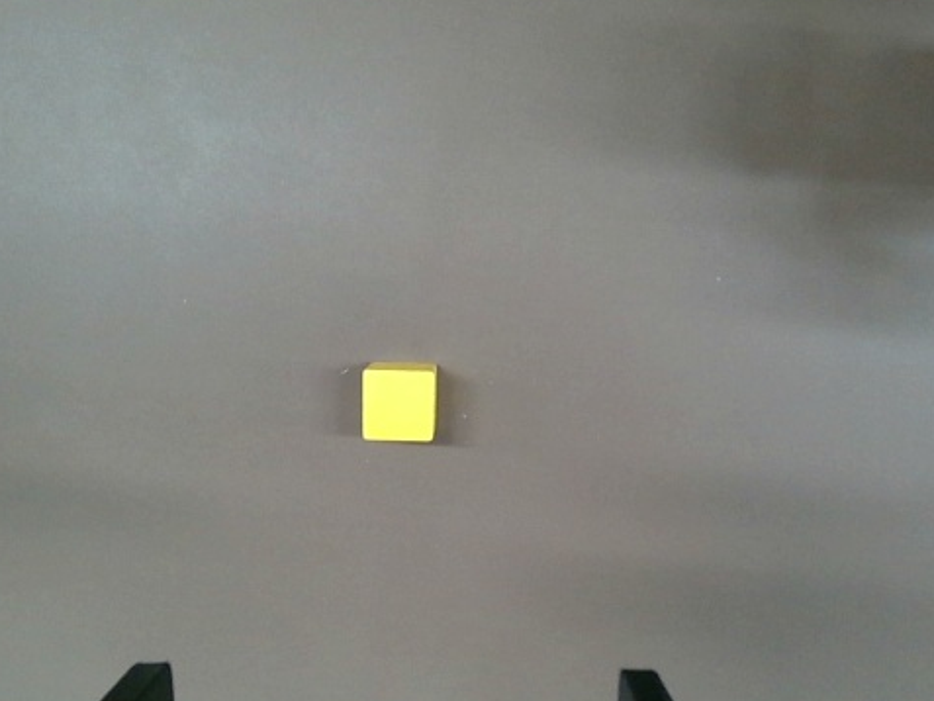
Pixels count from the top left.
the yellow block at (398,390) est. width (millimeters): 50
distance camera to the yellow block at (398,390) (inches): 20.6
